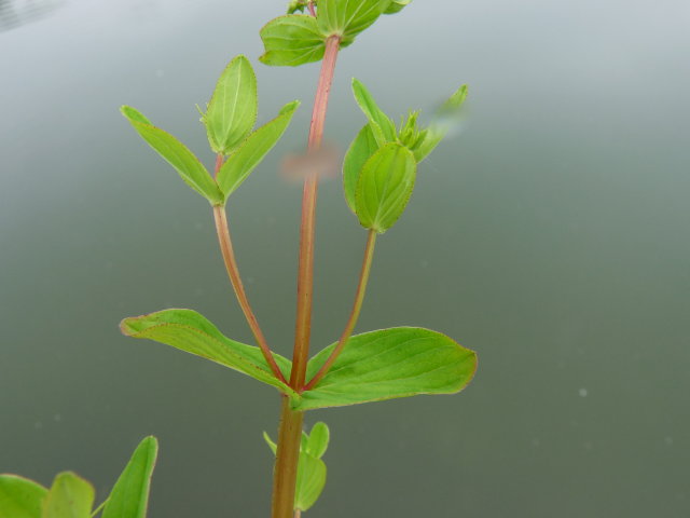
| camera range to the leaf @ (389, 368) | 82 millimeters |
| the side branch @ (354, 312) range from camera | 76 millimeters |
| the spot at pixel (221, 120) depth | 81 millimeters |
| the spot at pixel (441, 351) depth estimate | 79 millimeters |
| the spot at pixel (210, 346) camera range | 69 millimeters |
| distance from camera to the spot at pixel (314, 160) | 75 millimeters |
